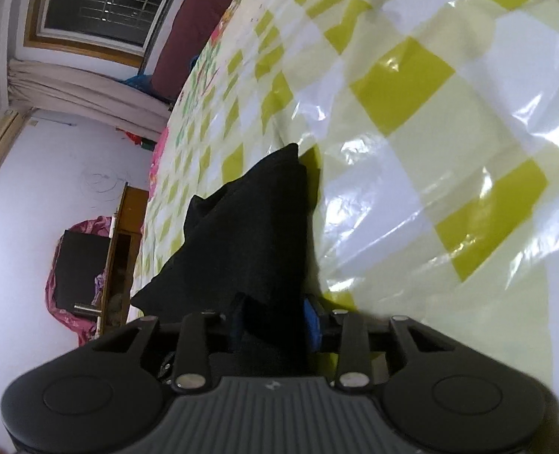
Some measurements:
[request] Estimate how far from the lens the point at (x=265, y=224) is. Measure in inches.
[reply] ~6.0 in
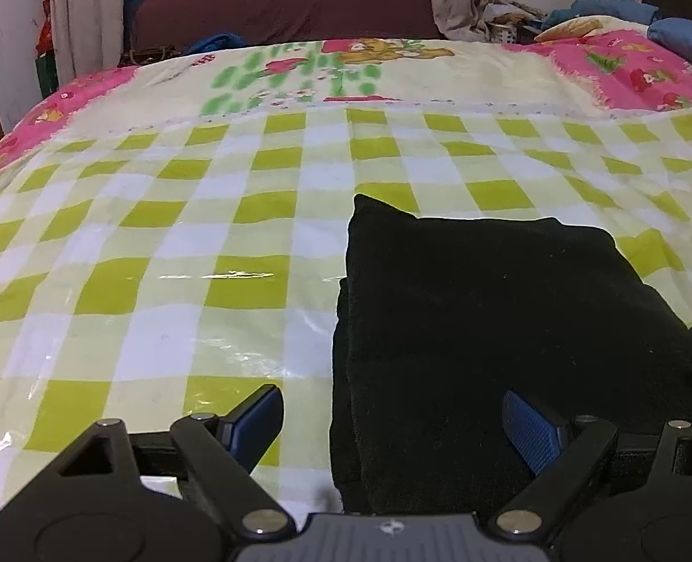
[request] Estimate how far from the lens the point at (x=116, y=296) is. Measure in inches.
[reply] ~11.5 in
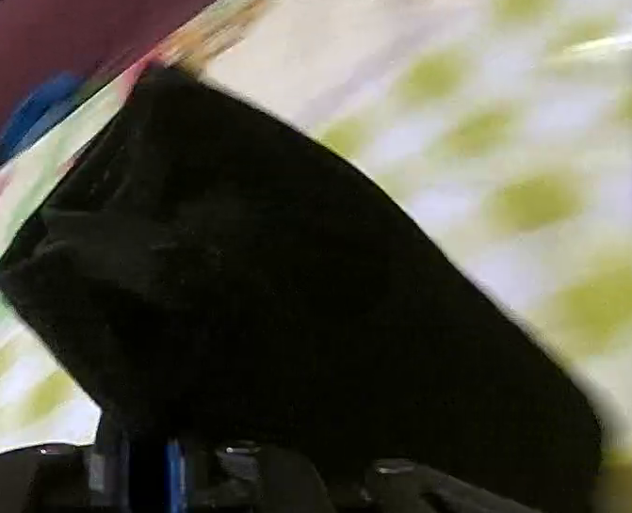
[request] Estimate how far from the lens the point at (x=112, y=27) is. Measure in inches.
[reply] ~81.5 in
